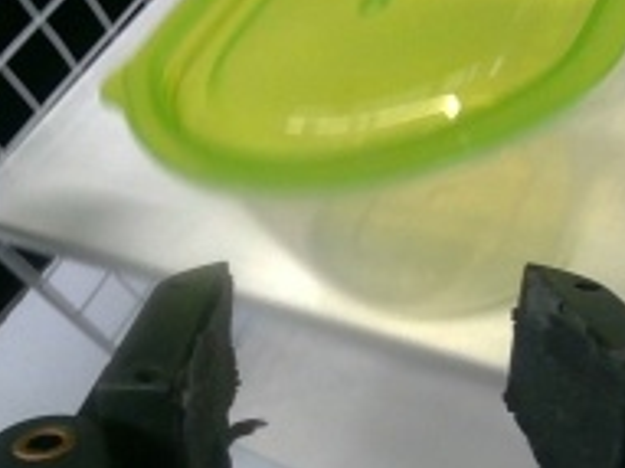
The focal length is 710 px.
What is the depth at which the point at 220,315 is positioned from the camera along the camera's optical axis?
0.096 metres

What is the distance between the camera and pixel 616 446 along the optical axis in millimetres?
73

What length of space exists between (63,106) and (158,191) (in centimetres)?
9.3

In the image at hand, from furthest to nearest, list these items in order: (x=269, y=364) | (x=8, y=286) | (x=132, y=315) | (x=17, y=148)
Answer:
(x=8, y=286), (x=132, y=315), (x=269, y=364), (x=17, y=148)

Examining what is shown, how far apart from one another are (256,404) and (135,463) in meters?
0.327

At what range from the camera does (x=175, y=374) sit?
7.5 cm

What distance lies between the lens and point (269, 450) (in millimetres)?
370

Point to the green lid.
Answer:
(397, 31)

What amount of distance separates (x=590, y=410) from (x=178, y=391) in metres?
0.046

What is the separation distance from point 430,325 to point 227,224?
74mm

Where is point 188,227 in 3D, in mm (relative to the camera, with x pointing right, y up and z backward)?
(-37, 2, -213)

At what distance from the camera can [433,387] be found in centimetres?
35.8

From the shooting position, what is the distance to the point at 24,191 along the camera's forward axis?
263 mm

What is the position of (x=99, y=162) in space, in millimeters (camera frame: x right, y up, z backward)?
(-76, 25, -256)

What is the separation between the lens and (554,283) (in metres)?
0.094

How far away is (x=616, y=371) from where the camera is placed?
7.4 cm

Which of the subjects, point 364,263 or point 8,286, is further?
point 8,286

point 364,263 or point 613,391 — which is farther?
point 364,263
